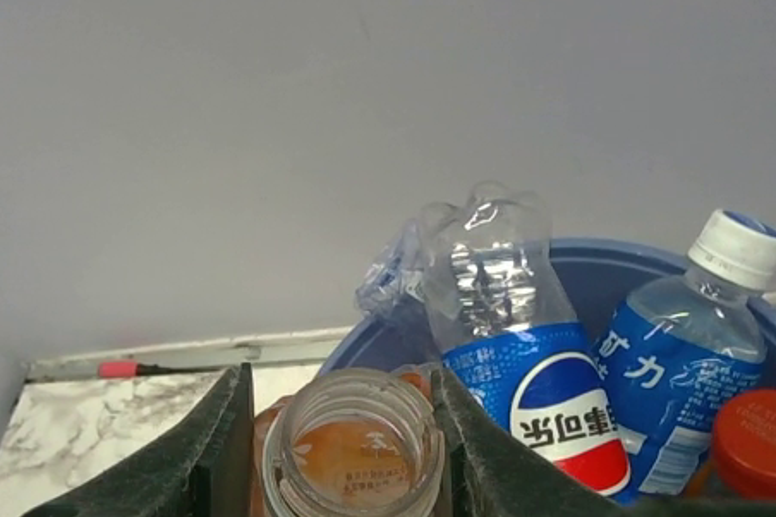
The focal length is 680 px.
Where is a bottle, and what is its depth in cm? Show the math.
Location: (680, 349)
Opposite edges: (621, 304), (746, 389)
Apparent size = √((746 - 621)² + (389 - 304)²) = 151 px
Physical size ≈ 5.6 cm
Distance from the camera = focal length · physical size / apparent size = 680 · 5.6 / 151 = 25.2 cm
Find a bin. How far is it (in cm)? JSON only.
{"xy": [601, 272], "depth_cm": 32.5}
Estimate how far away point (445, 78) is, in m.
0.430
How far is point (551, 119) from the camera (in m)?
0.448
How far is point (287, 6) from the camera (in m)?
0.399
